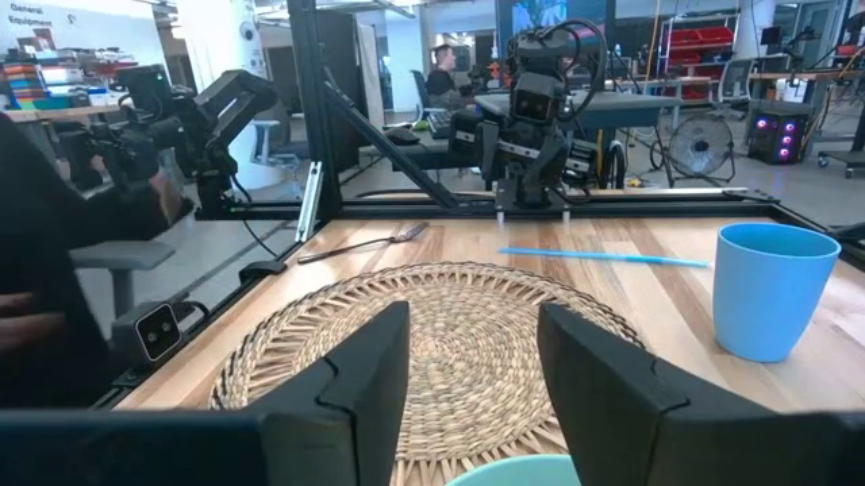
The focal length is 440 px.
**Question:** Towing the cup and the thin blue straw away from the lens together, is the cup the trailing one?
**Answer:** Yes

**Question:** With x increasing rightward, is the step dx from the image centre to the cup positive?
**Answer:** Yes

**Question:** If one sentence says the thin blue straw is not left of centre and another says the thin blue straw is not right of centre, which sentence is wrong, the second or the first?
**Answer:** The second

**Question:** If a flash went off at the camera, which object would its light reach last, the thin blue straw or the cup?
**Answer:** The thin blue straw

